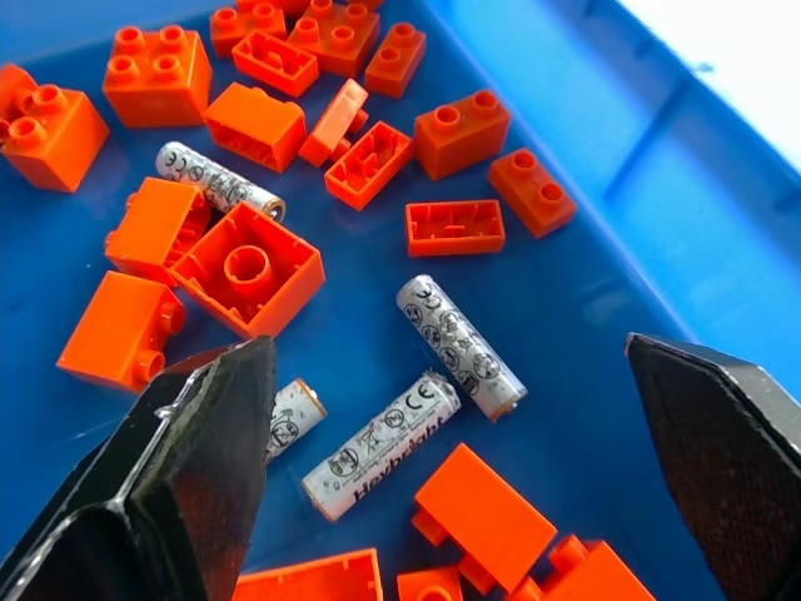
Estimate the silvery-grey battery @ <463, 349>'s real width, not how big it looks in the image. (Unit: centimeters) Approximately 1.3 centimeters.
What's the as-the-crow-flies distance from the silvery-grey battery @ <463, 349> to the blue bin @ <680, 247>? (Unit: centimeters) My estimate is 6.9 centimeters.
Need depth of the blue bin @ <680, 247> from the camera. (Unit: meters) Around 0.141 meters.
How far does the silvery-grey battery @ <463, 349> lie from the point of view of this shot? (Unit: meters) That's 0.140 meters.
